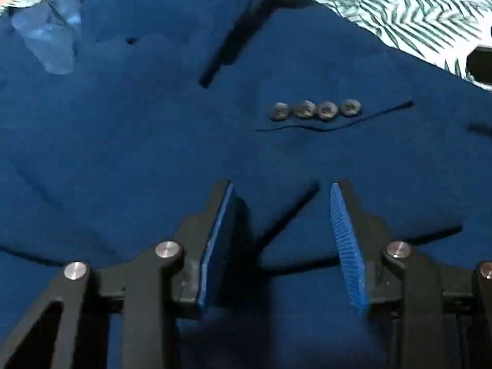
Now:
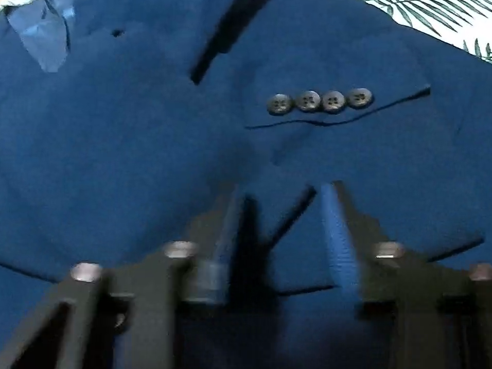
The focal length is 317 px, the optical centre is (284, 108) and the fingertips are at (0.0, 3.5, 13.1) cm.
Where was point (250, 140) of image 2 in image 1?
[255, 142]
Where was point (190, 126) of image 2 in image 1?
[201, 129]
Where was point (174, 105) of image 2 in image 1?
[189, 109]
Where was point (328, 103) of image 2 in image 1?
[322, 112]
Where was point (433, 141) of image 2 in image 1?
[417, 145]
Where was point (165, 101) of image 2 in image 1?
[177, 107]
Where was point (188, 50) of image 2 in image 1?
[195, 61]
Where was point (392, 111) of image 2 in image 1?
[379, 119]
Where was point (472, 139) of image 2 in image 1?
[452, 145]
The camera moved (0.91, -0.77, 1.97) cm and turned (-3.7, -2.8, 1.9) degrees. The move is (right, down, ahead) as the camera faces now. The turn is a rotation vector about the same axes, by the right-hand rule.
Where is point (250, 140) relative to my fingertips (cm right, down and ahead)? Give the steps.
Same point in image 1: (255, 142)
Lens distortion: small
Without the rotation = (255, 142) rotated by (3.7, 2.8, -1.9) degrees = (271, 122)
Shift in x = 271 - 250 = 21 px
Pixels from centre = 271 - 284 = -13 px
Depth = (focal length × move right - pixels from centre × move ahead) / shift = (317 × 0.91 - (-13) × 1.97) / 21 = (288.47 - (-25.61)) / 21 = 314.08 / 21 = 15.0 cm
Right of the camera = (x - centre x) × depth / focal length = (250 - 284) × 15.0 / 317 = -1.6 cm
Down from the camera = (y - centre y) × depth / focal length = (140 - 108) × 15.0 / 317 = 1.5 cm
From the fingertips = (right, down, depth) - fingertips = (-1.6, 1.5, 15.0) - (0.0, 3.5, 13.1) = (-1.6, -2.0, 1.9) cm
Between the fingers? no
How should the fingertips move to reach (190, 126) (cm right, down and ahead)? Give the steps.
Same point in image 1: (201, 129)
Lens distortion: small
Without the rotation = (201, 129) rotated by (3.7, 2.8, -1.9) degrees = (218, 111)
Shift in x = 218 - 190 = 28 px
Pixels from centre = 218 - 284 = -66 px
Depth = (focal length × move right - pixels from centre × move ahead) / shift = (317 × 0.91 - (-66) × 1.97) / 28 = (288.47 - (-130.02)) / 28 = 418.49 / 28 = 14.9 cm
Right of the camera ≈ -4.6 cm
Down from the camera ≈ 0.9 cm
From the fingertips = (right, down, depth) - fingertips = (-4.6, 0.9, 14.9) - (0.0, 3.5, 13.1) = (-4.6, -2.6, 1.8) cm
Between the fingers? no
